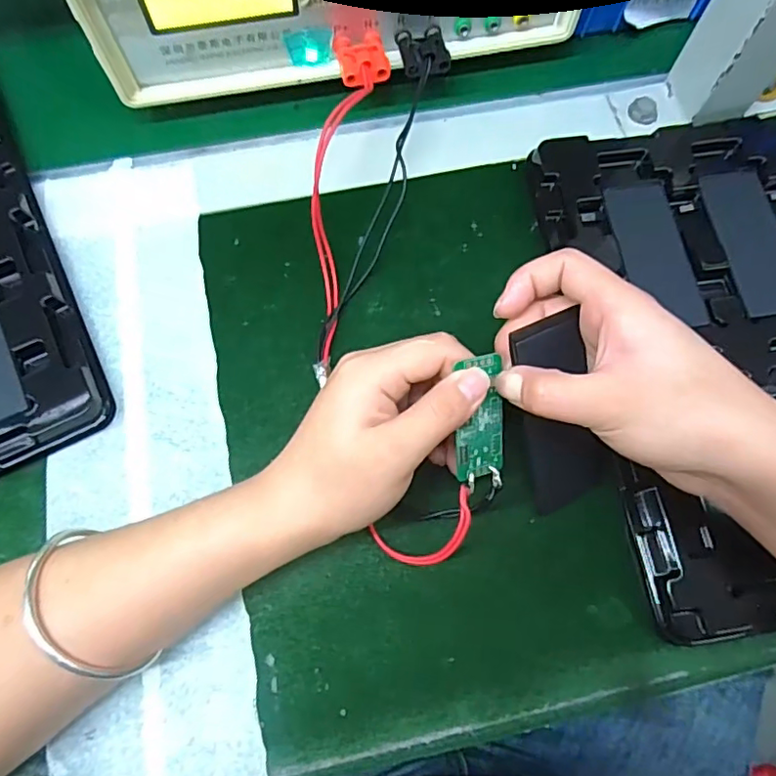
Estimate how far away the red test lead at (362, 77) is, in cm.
30.9
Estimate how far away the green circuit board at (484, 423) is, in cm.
24.6
